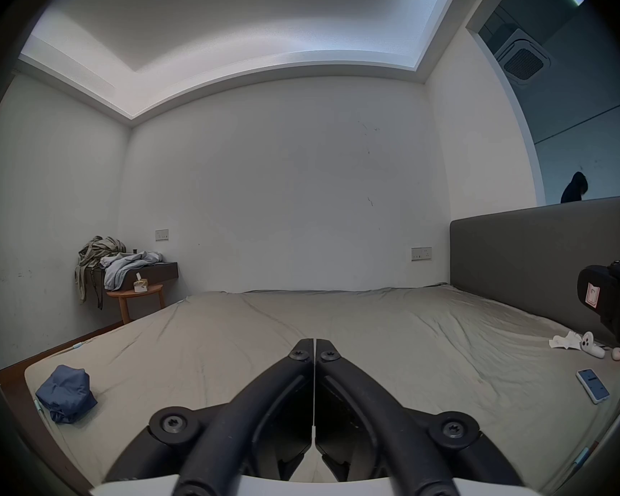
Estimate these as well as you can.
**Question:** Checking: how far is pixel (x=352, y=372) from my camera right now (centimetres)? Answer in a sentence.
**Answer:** Pixel (x=352, y=372) appears at a camera distance of 7cm.

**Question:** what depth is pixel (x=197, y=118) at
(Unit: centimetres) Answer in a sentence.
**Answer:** The depth of pixel (x=197, y=118) is 150cm.

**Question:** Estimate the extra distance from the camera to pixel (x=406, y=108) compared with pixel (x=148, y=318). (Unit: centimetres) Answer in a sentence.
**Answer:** The depth of pixel (x=406, y=108) exceeds that of pixel (x=148, y=318) by 52cm.

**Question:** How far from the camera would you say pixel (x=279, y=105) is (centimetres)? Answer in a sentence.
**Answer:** Pixel (x=279, y=105) lies at roughly 145cm from the camera.

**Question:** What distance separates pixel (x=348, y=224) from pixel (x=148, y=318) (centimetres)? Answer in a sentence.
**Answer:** The straight-line distance between pixel (x=348, y=224) and pixel (x=148, y=318) is 142cm.

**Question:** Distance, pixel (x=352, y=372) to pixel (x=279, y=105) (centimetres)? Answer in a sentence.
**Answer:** A straight line from pixel (x=352, y=372) to pixel (x=279, y=105) would be 188cm long.

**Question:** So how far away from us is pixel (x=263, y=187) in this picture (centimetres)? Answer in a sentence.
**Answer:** Pixel (x=263, y=187) is at a depth of 148cm.

